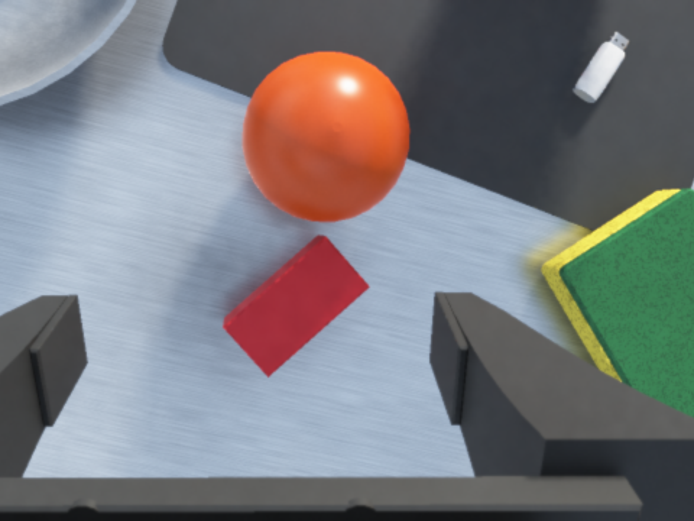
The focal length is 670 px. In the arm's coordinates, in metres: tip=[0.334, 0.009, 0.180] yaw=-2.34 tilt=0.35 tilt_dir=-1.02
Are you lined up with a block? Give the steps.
Block: pixel (294, 304)
Spot straight below the gripper: (248, 274)
Offset right in the picture ≈ 0.019 m
Offset up in the picture ≈ -0.011 m
Picture right, in the arm's axes = (cos(yaw), sin(yaw)) = (cos(-2.34), sin(-2.34)) = (-0.696, -0.718)
Picture up, in the arm's axes = (-sin(yaw), cos(yaw)) = (0.718, -0.696)
Move = offset right * picture right + offset up * picture up = 0.019 * (-0.696, -0.718) + (-0.011) * (0.718, -0.696) = (-0.021, -0.006) m
Goal = tip + move = (0.334, 0.009) + (-0.021, -0.006) = (0.313, 0.003) m
Length of the move = sqrt((-0.021)^2 + (-0.006)^2) = 0.022 m
Lined up (within 0.02 m)? 0.022 >= 0.02, so no
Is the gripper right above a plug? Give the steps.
Plug: pixel (602, 68)
Spot straight below the gripper: (248, 274)
Offset right in the picture ≈ 0.160 m
Offset up in the picture ≈ 0.091 m
Picture right, in the arm's axes = (cos(yaw), sin(yaw)) = (cos(-2.34), sin(-2.34)) = (-0.696, -0.718)
Picture up, in the arm's axes = (-sin(yaw), cos(yaw)) = (0.718, -0.696)
Move = offset right * picture right + offset up * picture up = 0.160 * (-0.696, -0.718) + 0.091 * (0.718, -0.696) = (-0.046, -0.178) m
Goal = tip + move = (0.334, 0.009) + (-0.046, -0.178) = (0.288, -0.169) m
Length of the move = sqrt((-0.046)^2 + (-0.178)^2) = 0.184 m
Lined up (within 0.02 m)? 0.184 >= 0.02, so no
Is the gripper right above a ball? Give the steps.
Ball: pixel (326, 136)
Spot straight below the gripper: (248, 274)
Offset right in the picture ≈ 0.027 m
Offset up in the picture ≈ 0.053 m
Picture right, in the arm's axes = (cos(yaw), sin(yaw)) = (cos(-2.34), sin(-2.34)) = (-0.696, -0.718)
Picture up, in the arm's axes = (-sin(yaw), cos(yaw)) = (0.718, -0.696)
Move = offset right * picture right + offset up * picture up = 0.027 * (-0.696, -0.718) + 0.053 * (0.718, -0.696) = (0.019, -0.056) m
Goal = tip + move = (0.334, 0.009) + (0.019, -0.056) = (0.353, -0.047) m
Length of the move = sqrt(0.019^2 + (-0.056)^2) = 0.059 m
Lined up (within 0.02 m)? 0.059 >= 0.02, so no
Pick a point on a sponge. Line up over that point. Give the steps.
Sponge: pixel (664, 307)
Spot straight below the gripper: (248, 274)
Offset right in the picture ≈ 0.181 m
Offset up in the picture ≈ -0.016 m
Picture right, in the arm's axes = (cos(yaw), sin(yaw)) = (cos(-2.34), sin(-2.34)) = (-0.696, -0.718)
Picture up, in the arm's axes = (-sin(yaw), cos(yaw)) = (0.718, -0.696)
Move = offset right * picture right + offset up * picture up = 0.181 * (-0.696, -0.718) + (-0.016) * (0.718, -0.696) = (-0.137, -0.119) m
Goal = tip + move = (0.334, 0.009) + (-0.137, -0.119) = (0.197, -0.110) m
Length of the move = sqrt((-0.137)^2 + (-0.119)^2) = 0.181 m
Lined up to begin with (within 0.02 m)? 0.181 >= 0.02, so no
